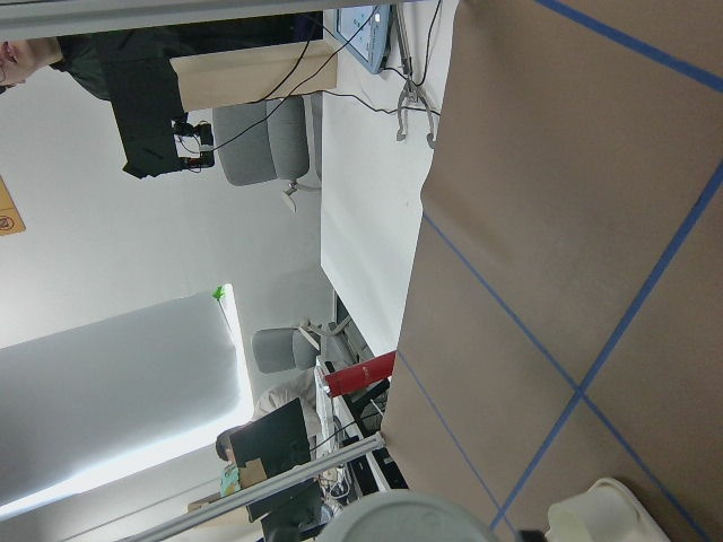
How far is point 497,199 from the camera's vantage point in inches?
28.74

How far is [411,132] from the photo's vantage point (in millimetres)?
1096

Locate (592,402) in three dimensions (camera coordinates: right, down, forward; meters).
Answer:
(0.294, 0.171, 0.668)

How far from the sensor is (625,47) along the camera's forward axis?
1.619 feet

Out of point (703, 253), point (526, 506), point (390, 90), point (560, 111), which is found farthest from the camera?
point (390, 90)

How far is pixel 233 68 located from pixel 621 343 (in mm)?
1042

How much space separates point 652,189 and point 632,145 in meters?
0.05

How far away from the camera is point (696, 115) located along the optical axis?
0.45 metres

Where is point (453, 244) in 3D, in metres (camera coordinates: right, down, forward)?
(0.150, -0.041, 0.867)

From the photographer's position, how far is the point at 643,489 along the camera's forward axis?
62.7 cm

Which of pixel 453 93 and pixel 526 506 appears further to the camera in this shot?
pixel 526 506

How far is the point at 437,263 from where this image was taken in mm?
932

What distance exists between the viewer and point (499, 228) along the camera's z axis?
742mm

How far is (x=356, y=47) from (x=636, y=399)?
2.983ft

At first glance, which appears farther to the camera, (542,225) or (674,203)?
(542,225)

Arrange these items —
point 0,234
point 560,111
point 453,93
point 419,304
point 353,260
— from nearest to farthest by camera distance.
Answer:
point 560,111 < point 453,93 < point 419,304 < point 353,260 < point 0,234

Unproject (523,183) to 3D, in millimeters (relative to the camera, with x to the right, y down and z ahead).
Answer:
(207, -110, 673)

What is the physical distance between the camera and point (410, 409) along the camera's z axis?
1.24 m

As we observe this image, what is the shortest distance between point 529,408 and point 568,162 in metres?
0.39

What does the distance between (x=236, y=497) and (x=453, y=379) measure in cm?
69.1

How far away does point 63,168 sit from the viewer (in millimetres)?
2522

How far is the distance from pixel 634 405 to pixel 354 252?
106.1 centimetres
